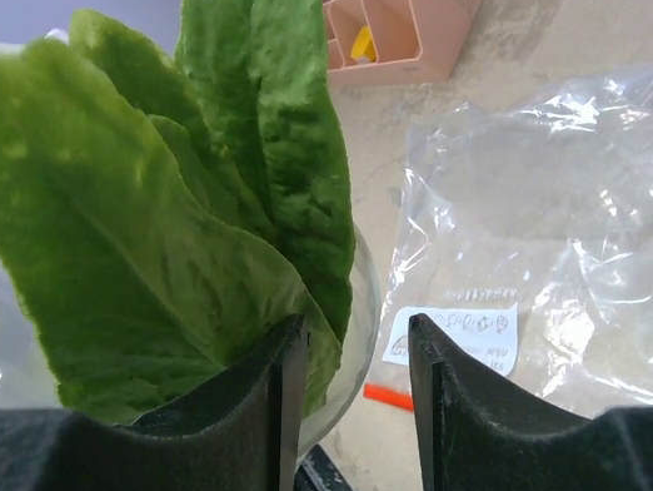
camera to point <598, 214> distance pls
Reply in plain English. Its depth is about 31.6 centimeters.
If you stretched a string from point <599, 358> straight to point <524, 287>, how long would it be? Reply in plain English. ~7.6 centimeters
How much farther from the camera is point <524, 287> than point <75, 77>? Reply in plain English. That's about 25.7 centimeters.
I need the actual distance from point <399, 112> to point <598, 214>, not the on-screen one. Reply in plain English. Roughly 29.6 centimeters.
